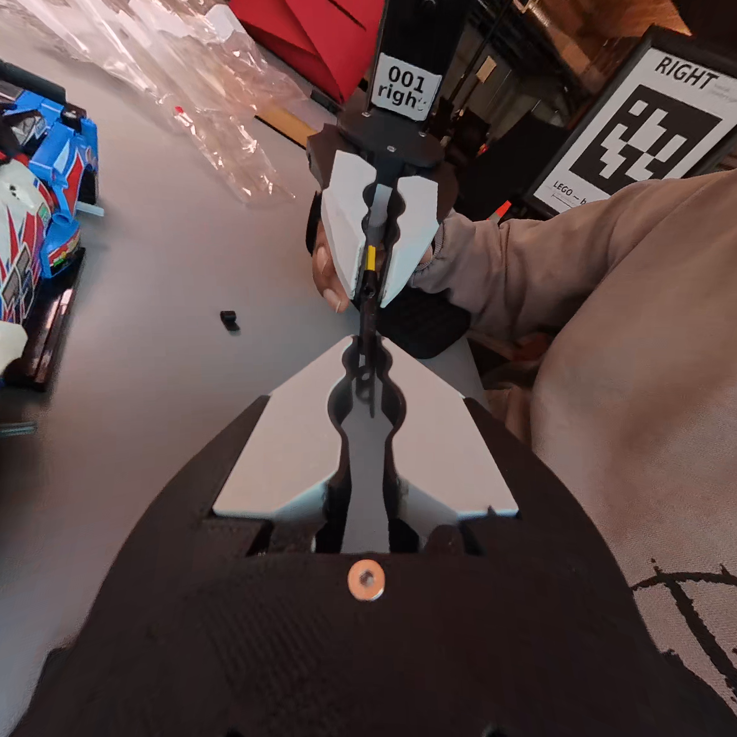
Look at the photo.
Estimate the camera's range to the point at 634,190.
Roughly 31.5 cm.
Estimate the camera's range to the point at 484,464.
Roughly 7.4 cm.
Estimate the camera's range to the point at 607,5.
Roughly 431.7 cm.
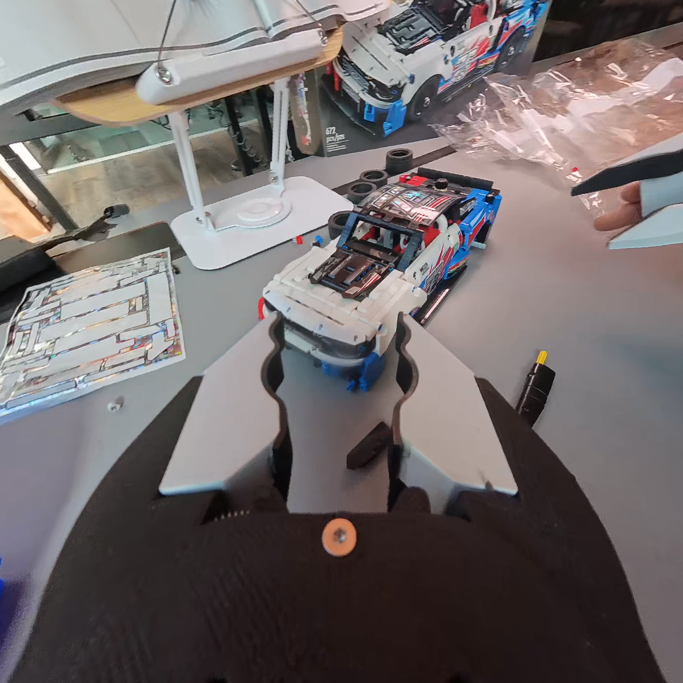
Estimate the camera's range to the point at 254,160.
Roughly 159.3 cm.
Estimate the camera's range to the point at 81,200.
Roughly 220.3 cm.
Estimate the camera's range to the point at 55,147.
Roughly 296.6 cm.
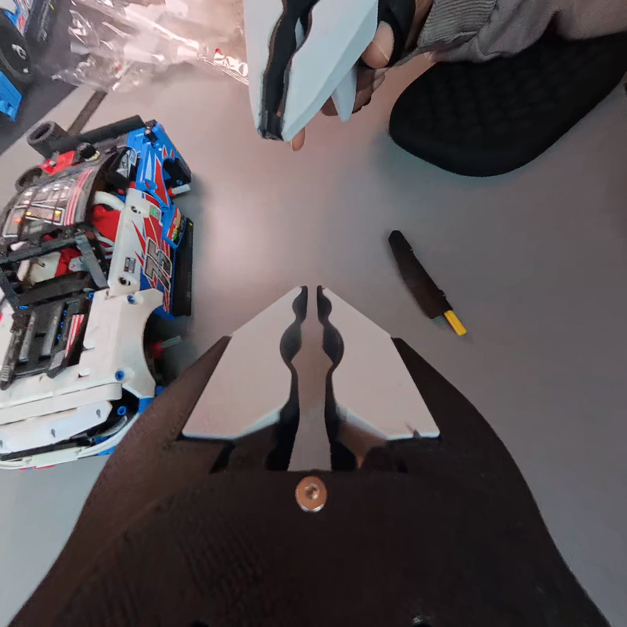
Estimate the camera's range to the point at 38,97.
Roughly 38.0 cm.
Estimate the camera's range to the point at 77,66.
Roughly 37.8 cm.
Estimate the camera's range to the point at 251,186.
Roughly 24.9 cm.
